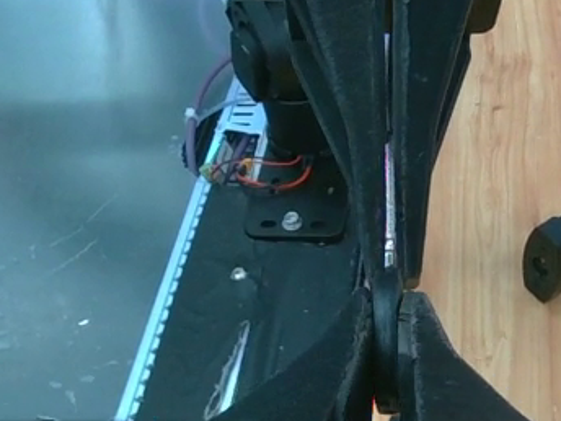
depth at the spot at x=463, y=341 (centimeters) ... 41.6
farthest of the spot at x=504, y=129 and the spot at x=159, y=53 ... spot at x=159, y=53
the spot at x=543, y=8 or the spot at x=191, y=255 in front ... spot at x=191, y=255
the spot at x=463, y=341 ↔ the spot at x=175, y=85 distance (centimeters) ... 34.9
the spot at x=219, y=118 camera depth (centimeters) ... 59.4
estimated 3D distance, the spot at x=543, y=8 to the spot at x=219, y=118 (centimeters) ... 30.9
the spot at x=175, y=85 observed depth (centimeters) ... 63.4
